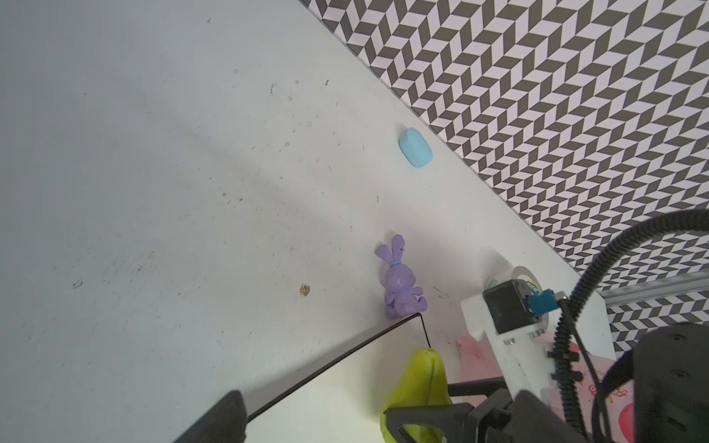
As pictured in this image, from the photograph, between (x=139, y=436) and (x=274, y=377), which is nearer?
(x=139, y=436)

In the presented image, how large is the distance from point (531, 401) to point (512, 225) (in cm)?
57.4

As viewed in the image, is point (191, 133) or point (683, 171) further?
point (683, 171)

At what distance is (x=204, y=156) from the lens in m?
0.292

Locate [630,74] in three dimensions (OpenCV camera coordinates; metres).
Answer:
(0.406, -0.204, 0.418)

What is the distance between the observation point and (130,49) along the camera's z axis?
0.295m

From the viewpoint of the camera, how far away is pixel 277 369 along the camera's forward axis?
25.2cm

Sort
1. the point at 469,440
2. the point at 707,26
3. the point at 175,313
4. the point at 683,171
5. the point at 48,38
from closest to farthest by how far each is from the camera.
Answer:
the point at 469,440
the point at 175,313
the point at 48,38
the point at 707,26
the point at 683,171

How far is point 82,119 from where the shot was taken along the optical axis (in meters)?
0.250

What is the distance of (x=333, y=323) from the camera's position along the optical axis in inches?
11.70

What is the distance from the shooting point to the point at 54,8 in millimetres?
274

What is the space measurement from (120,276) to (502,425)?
11.19 inches

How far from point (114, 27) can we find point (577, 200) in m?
0.757

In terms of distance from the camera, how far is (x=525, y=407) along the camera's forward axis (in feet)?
0.262

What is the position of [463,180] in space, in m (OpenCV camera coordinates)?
(0.207, -0.071, 0.541)

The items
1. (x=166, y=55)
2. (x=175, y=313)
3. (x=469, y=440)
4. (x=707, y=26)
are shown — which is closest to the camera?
(x=469, y=440)

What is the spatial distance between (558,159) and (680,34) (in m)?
0.211

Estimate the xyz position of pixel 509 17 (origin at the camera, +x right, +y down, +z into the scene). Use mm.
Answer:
(221, -270, 418)

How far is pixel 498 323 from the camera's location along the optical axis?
19.9 centimetres

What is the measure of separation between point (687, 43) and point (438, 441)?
561 millimetres

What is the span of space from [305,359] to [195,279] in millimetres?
116

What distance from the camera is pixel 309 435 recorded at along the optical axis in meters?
0.244

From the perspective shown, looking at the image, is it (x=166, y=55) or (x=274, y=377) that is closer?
(x=274, y=377)
